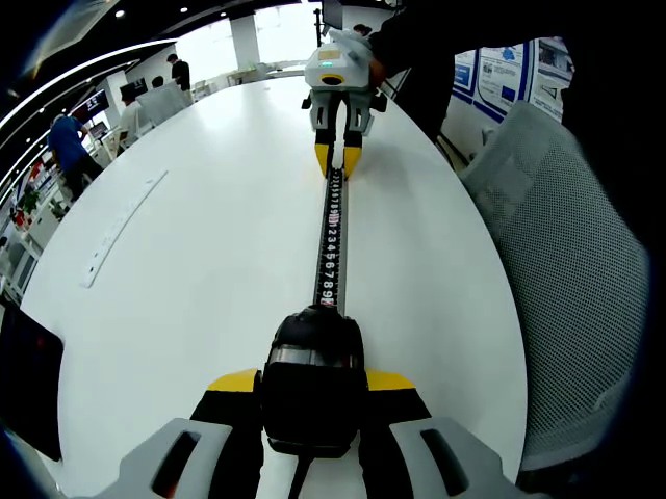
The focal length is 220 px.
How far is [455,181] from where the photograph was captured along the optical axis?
11.99 inches

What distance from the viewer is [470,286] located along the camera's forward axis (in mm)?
193

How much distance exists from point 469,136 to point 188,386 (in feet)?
7.712

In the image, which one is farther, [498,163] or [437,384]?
[498,163]

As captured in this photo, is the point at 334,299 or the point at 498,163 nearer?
the point at 334,299

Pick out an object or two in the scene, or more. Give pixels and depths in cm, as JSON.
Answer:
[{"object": "case", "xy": [313, 377], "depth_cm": 7.6}, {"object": "blade", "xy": [330, 237], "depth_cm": 22.7}]

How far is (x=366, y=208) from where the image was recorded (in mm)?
260

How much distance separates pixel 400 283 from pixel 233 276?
0.162m

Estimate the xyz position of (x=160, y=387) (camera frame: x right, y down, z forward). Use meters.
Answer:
(-0.148, 0.113, 0.140)

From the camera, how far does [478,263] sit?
0.686 feet

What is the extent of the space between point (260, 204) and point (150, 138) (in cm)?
88.2

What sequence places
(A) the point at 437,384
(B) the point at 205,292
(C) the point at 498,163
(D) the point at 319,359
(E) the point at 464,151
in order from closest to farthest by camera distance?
(D) the point at 319,359
(A) the point at 437,384
(B) the point at 205,292
(C) the point at 498,163
(E) the point at 464,151

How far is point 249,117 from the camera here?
0.529 meters

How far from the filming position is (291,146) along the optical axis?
1.224 ft

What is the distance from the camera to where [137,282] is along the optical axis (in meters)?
0.207

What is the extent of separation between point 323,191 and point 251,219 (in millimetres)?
100

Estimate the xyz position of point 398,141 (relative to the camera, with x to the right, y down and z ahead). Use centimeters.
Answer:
(15.7, -25.3, 38.6)

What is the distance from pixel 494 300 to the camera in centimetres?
18.2
